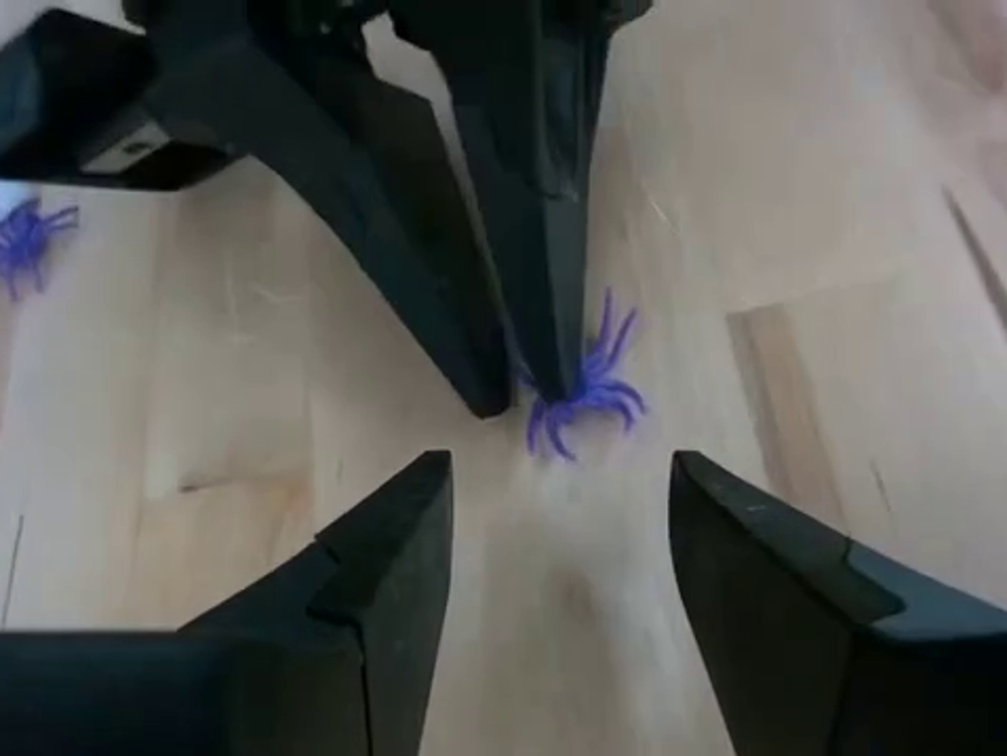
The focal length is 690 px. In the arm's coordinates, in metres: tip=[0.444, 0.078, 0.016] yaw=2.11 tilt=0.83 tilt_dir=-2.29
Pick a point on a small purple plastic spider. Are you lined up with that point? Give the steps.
Small purple plastic spider: pixel (601, 392)
Where the gripper would land if lowered vertically: (597, 517)
Gap right in the image ≈ 0.002 m
Gap up in the image ≈ 0.025 m
Image right, in the arm's axes = (cos(yaw), sin(yaw)) = (cos(2.11), sin(2.11)) = (-0.513, 0.858)
Image up, in the arm's axes = (-sin(yaw), cos(yaw)) = (-0.858, -0.513)
Move = gap right × image right + gap up × image up = 0.002 × (-0.513, 0.858) + 0.025 × (-0.858, -0.513) = (-0.022, -0.011) m
New position = tip + move = (0.444, 0.078) + (-0.022, -0.011) = (0.422, 0.067) m
Length of the move = √((-0.022)² + (-0.011)²) = 0.025 m
Lined up (within 0.02 m)? 0.025 ≥ 0.02, so no
